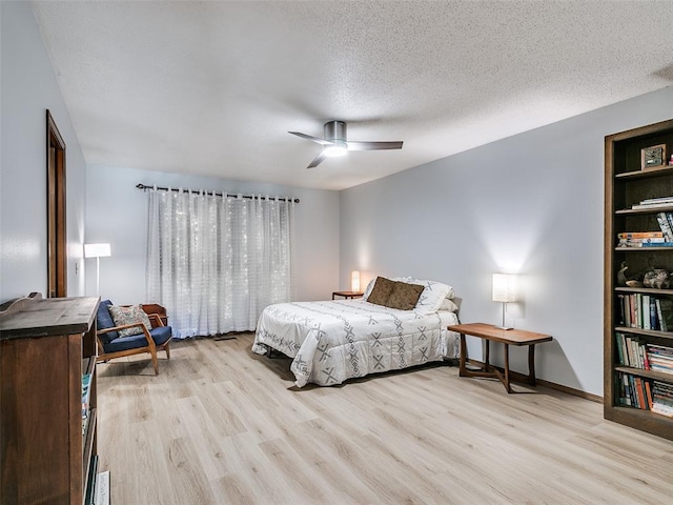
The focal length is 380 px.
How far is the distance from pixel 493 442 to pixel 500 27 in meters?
2.60

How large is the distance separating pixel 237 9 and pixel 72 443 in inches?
78.3

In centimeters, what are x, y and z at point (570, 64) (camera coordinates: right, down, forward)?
(155, -125, 255)

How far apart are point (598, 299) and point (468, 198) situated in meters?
1.77

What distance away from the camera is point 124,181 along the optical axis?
5.49 metres

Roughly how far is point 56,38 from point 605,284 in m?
4.08

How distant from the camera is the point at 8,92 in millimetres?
1544

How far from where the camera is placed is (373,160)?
4.96 m

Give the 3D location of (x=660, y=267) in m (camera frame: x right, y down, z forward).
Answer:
(2.50, 0.12, 2.96)

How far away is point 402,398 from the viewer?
347cm

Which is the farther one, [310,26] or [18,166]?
[310,26]

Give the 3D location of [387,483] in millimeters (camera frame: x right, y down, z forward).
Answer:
(289, 1306, 2174)

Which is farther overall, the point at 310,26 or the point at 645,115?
the point at 645,115

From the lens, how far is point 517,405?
3287 mm

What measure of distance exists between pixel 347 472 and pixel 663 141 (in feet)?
11.0

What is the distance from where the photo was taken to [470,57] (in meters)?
2.44

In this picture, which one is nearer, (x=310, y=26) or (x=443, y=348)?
(x=310, y=26)

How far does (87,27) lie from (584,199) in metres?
3.90

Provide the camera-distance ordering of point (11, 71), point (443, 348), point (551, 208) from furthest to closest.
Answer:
point (443, 348), point (551, 208), point (11, 71)

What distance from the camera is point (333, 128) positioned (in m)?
3.50

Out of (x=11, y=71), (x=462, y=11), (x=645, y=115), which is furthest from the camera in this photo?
(x=645, y=115)

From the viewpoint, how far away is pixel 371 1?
1901mm

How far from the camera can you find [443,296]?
4.64 meters
